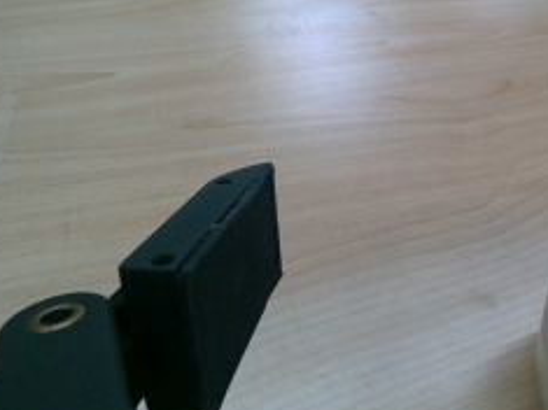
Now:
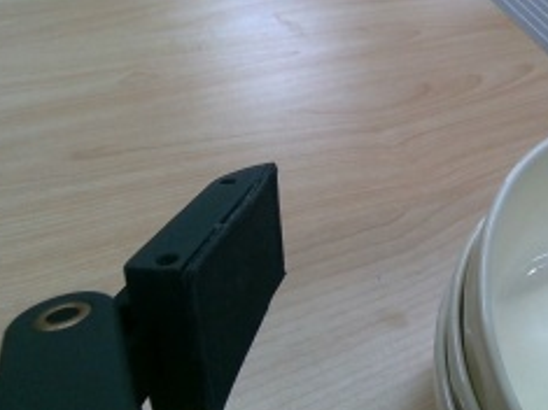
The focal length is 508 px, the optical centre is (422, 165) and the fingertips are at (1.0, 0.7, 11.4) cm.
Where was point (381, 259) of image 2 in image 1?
[470, 242]
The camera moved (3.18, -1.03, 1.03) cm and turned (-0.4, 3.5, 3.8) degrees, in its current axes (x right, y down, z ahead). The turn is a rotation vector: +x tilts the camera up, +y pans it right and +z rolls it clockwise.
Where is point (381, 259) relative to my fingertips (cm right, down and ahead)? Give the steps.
Match in image 1: (470, 242)
Lens distortion: small
Corrected for the turn = (470, 242) rotated by (0.4, -3.5, -3.8) degrees = (444, 236)
Shift in x = 444 − 381 = 63 px
Pixels from centre = 444 − 422 = 22 px
Depth = (focal length × move right − pixels from centre × move ahead) ÷ shift = (508 × 3.18 − 22 × 1.03) ÷ 63 = (1615.44 − 22.66) ÷ 63 = 1592.78 ÷ 63 = 25.3 cm
Right of the camera = (x − centre x) × depth ÷ focal length = (381 − 422) × 25.3 ÷ 508 = -2.0 cm
Down from the camera = (y − centre y) × depth ÷ focal length = (259 − 165) × 25.3 ÷ 508 = 4.7 cm
Offset = (right, down, depth) − fingertips = (-2.0, 4.7, 25.3) − (1.0, 0.7, 11.4) = (-3.0, 4.0, 13.9) cm
If I closed now, would that point be between the fingertips? no
